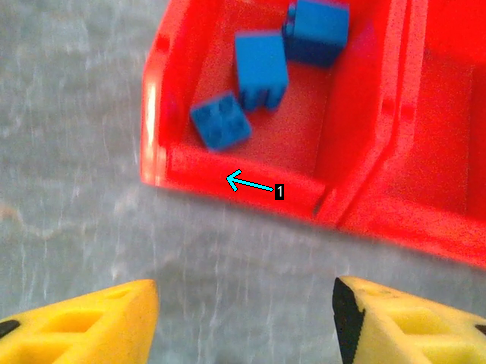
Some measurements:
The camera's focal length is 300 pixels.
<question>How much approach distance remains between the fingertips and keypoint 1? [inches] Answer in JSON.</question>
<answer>{"result_in": 3.3}</answer>
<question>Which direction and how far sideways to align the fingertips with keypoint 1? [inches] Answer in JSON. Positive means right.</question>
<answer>{"right_in": -0.3}</answer>
